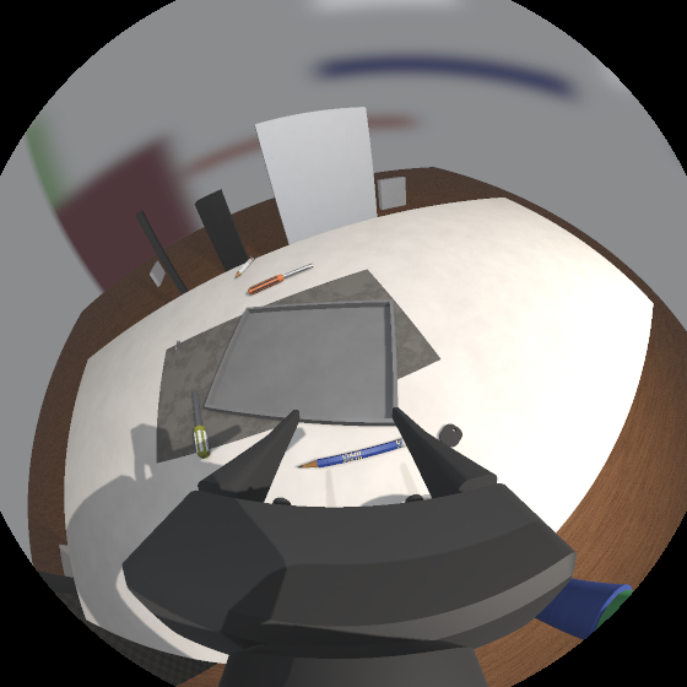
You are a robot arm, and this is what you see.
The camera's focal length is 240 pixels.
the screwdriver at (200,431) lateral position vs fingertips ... left: 19 cm
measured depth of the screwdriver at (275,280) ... 44 cm
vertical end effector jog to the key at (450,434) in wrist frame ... down: 5 cm
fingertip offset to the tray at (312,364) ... left: 4 cm, up: 2 cm, forward: 16 cm
